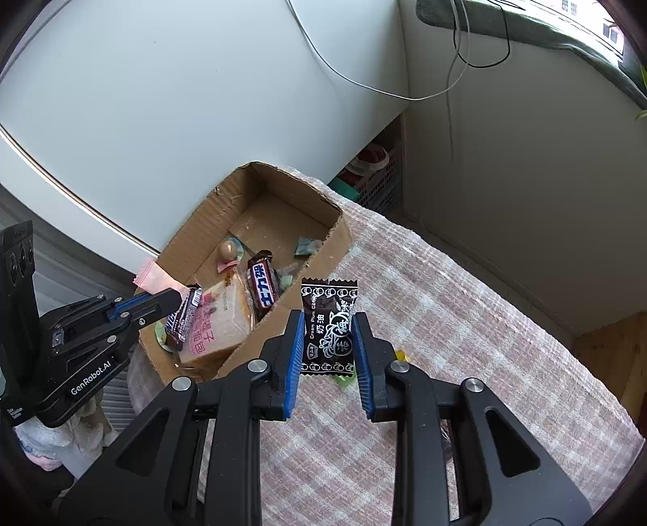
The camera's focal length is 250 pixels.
If you measured from the camera, would point (214, 310) or point (350, 263) be closer? Answer in a sentence.
It's point (214, 310).
Estimate how far from the lens point (381, 271) is. Answer in cm. Tell me briefly.
Approximately 25.6 cm.
How much is the distance from point (379, 77) to point (490, 331) (cm)? Tell me briefly.
Approximately 48.4 cm.
Along the viewing direction, how far away is point (320, 206) (cm)? Tell me briefly.
Somewhere near 26.0 cm.
How far into the scene is point (379, 77), counting from the camera (cm)? Tell me briefly.
About 40.0 cm.
